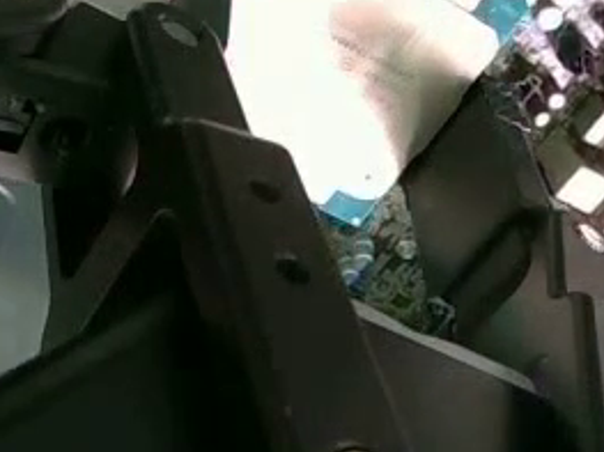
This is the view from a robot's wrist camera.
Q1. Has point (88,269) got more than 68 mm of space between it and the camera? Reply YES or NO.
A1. YES

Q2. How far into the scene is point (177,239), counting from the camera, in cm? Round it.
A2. Roughly 9 cm

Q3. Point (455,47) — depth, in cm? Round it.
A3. Roughly 14 cm

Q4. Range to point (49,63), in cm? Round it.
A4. Roughly 10 cm

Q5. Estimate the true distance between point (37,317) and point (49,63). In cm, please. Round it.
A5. Roughly 20 cm

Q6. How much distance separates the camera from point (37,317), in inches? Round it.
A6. Roughly 11 in

